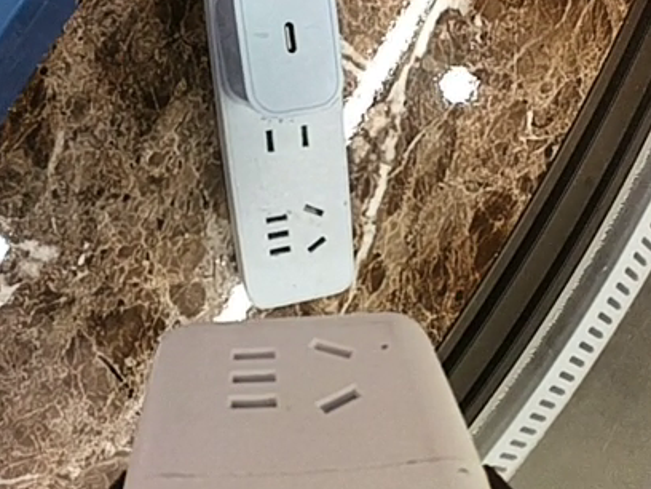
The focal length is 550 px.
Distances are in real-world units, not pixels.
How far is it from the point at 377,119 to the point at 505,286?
4.71 inches

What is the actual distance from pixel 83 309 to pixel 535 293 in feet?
0.76

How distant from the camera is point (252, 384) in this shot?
0.09 meters

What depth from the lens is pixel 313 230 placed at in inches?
8.07

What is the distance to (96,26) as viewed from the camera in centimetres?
17.9

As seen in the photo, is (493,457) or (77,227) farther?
(493,457)

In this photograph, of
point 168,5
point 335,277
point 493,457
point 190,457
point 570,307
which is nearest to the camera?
point 190,457

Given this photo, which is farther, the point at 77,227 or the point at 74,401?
the point at 74,401

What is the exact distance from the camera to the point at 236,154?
0.19 m

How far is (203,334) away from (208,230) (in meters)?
0.12

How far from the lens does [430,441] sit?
7.8 cm

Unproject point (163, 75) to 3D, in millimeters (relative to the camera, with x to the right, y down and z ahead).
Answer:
(-61, -63, 194)

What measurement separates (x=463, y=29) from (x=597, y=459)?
13.49 inches

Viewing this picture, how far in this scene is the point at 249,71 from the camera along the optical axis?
0.447 ft

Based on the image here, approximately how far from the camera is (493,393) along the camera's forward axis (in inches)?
12.12

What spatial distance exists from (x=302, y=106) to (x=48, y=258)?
0.423ft

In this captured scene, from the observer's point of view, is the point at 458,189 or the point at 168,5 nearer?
the point at 168,5

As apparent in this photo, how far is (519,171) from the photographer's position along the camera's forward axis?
26.1 centimetres

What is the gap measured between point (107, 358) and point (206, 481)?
0.17 m

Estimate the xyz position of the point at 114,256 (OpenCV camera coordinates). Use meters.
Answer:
(-0.086, 0.006, 0.212)

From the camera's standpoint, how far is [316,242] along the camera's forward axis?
0.21m

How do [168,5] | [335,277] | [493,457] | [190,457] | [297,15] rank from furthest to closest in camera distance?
[493,457] → [335,277] → [168,5] → [297,15] → [190,457]

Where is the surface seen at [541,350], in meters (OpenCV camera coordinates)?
(0.129, 0.064, 0.306)
